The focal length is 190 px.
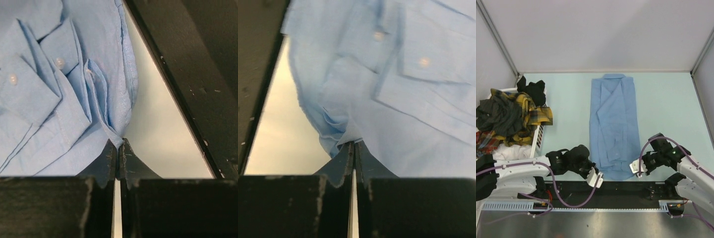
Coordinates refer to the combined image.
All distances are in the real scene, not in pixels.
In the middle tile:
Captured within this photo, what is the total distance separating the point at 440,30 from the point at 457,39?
28 millimetres

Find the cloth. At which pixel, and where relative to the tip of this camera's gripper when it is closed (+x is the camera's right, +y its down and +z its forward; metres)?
[408,74], offset (0.055, -0.060, 0.048)

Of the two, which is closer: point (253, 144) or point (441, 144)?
point (253, 144)

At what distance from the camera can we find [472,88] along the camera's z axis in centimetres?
23.7

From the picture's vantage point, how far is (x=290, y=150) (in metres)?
0.19

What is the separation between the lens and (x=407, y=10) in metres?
0.20

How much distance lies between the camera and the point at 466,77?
0.771 feet

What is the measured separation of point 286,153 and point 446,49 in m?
0.21

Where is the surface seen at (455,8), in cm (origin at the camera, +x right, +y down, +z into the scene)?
(11.1, -12.5, 21.9)

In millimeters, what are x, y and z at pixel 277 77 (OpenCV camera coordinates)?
(-73, -39, 179)

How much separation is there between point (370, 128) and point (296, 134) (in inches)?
2.93

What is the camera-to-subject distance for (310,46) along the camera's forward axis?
17.9 cm

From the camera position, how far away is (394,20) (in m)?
0.19

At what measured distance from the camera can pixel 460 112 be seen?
0.24 m

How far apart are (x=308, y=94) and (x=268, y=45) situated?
0.06m

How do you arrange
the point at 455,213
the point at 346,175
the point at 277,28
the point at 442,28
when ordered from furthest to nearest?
1. the point at 442,28
2. the point at 277,28
3. the point at 346,175
4. the point at 455,213

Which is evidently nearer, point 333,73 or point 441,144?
point 333,73

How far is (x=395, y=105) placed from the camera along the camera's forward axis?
202mm
